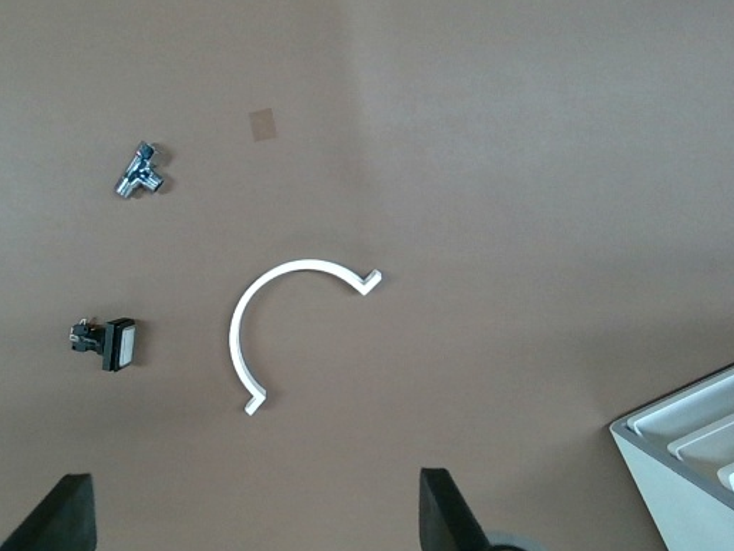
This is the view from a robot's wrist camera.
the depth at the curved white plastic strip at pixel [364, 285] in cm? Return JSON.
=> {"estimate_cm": 55.8}
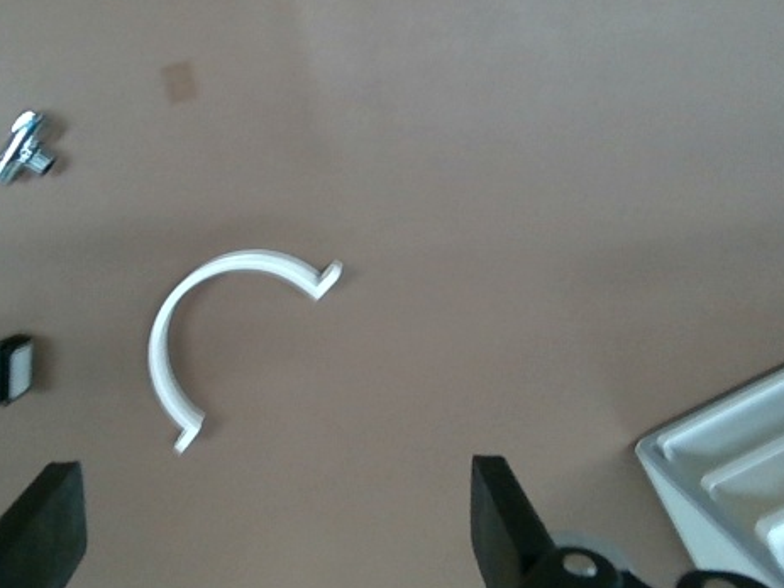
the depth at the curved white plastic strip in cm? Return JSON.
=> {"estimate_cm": 52.0}
